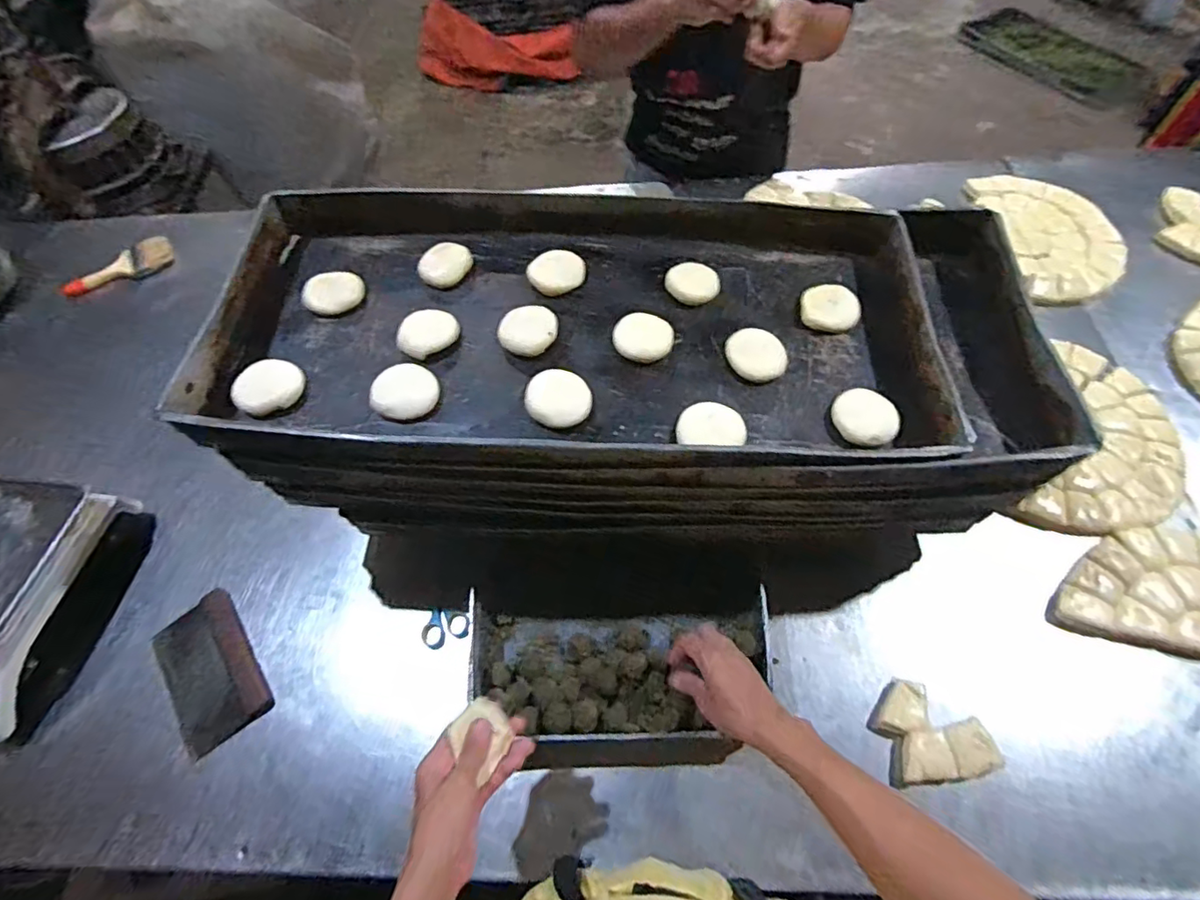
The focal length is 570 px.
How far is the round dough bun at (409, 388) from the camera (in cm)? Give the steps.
Edges: (369, 392), (440, 392)
Real size ≈ 7.9 cm
Apparent size = 440 − 369 = 71 px
Depth = focal length × real size ÷ apparent size = 570 × 7.9 ÷ 71 = 63.4 cm
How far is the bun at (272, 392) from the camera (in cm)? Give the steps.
Edges: (230, 388), (305, 388)
Real size ≈ 8.5 cm
Apparent size = 305 − 230 = 75 px
Depth = focal length × real size ÷ apparent size = 570 × 8.5 ÷ 75 = 64.6 cm
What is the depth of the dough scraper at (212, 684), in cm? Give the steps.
Edges: (183, 614), (234, 735)
Real size ≈ 17.8 cm
Apparent size = √((234 − 183)² + (735 − 614)²) = 131 px
Depth = focal length × real size ÷ apparent size = 570 × 17.8 ÷ 131 = 77.5 cm
